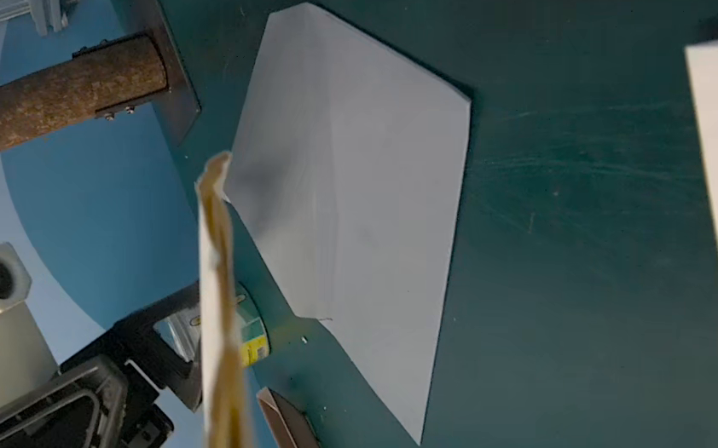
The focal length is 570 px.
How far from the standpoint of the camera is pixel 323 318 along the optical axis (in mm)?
413

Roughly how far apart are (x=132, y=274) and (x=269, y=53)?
0.47 metres

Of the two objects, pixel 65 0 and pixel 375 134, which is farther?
pixel 65 0

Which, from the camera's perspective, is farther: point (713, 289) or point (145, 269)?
point (145, 269)

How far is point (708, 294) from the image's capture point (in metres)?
0.18

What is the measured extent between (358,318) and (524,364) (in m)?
0.13

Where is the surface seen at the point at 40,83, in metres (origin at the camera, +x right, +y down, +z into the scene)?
(-0.299, -0.126, 0.493)

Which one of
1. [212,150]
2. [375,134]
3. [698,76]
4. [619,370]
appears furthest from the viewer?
[212,150]

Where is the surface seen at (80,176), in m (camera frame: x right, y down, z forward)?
(-0.358, -0.060, 0.683)

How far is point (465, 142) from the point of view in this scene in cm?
23.0

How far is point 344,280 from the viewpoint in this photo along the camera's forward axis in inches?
14.22

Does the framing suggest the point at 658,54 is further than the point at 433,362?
No

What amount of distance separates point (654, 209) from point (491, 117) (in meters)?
0.06

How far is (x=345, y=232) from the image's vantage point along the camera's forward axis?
0.34m

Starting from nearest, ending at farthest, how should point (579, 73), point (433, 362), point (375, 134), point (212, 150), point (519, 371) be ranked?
1. point (579, 73)
2. point (519, 371)
3. point (375, 134)
4. point (433, 362)
5. point (212, 150)

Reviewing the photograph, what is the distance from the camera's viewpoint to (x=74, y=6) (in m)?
0.69

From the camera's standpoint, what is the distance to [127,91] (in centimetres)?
53.6

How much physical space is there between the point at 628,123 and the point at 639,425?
94mm

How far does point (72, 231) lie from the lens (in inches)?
26.56

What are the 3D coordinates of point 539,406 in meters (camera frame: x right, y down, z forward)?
(0.067, 0.068, 0.250)

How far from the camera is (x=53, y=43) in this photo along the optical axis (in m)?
0.69

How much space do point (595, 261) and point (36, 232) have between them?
0.66m

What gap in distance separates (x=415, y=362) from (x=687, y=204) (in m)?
0.17
